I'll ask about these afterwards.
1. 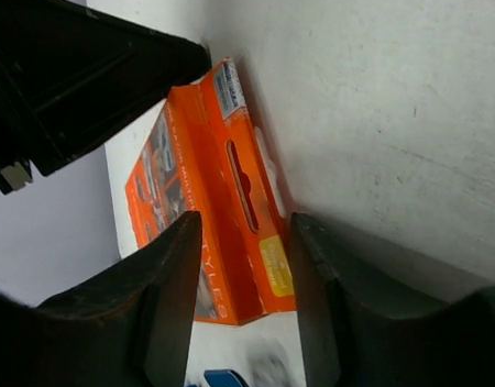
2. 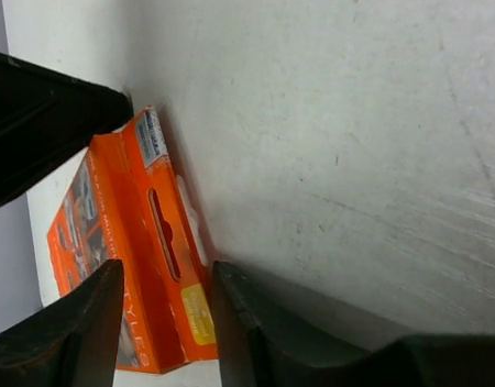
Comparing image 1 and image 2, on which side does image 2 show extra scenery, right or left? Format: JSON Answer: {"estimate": "right"}
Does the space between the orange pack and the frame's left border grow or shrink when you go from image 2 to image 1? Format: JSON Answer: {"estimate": "grow"}
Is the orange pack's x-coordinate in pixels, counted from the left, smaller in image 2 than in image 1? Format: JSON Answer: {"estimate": "yes"}
